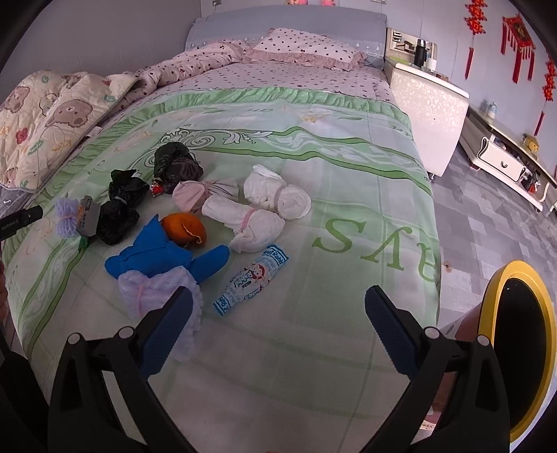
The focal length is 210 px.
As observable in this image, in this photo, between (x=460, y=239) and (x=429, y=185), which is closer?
(x=429, y=185)

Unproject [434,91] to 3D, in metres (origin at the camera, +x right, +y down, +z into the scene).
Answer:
(0.780, -0.677, 0.693)

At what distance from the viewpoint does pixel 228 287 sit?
17.8 centimetres

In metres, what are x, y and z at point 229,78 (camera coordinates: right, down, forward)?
(-0.242, -0.715, 0.841)

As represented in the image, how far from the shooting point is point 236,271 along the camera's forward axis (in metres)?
0.200

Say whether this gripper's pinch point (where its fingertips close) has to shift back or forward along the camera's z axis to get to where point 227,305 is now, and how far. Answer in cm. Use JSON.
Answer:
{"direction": "forward", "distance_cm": 3.6}

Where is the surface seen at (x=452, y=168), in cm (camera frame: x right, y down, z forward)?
(129.7, -43.7, 117.5)

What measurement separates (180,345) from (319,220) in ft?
0.624

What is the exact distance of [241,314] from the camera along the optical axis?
0.172m

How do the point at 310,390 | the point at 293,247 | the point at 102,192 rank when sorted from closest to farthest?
the point at 310,390 → the point at 293,247 → the point at 102,192

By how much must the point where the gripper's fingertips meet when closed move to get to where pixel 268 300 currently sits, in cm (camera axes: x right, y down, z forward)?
(-1.1, 2.9, 5.1)

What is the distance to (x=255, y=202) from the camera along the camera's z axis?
242 mm

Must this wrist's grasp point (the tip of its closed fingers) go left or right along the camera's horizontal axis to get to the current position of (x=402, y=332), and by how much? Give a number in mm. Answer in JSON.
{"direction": "right", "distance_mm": 47}

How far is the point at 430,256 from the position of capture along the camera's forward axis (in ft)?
0.672

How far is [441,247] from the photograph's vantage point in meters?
0.749

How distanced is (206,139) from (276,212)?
274 millimetres

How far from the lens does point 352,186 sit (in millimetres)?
271

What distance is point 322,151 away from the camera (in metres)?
0.326

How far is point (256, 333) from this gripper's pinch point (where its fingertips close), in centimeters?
6.4

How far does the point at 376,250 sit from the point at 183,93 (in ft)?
2.938

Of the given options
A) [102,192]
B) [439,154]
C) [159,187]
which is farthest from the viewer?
[439,154]

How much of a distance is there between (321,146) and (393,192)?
0.473 feet

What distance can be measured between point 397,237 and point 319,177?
131 mm

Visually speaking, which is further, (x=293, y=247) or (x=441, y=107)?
(x=441, y=107)

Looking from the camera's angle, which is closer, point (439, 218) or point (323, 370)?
point (323, 370)

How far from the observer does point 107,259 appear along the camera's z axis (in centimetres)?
19.4

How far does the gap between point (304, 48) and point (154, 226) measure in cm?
155.1
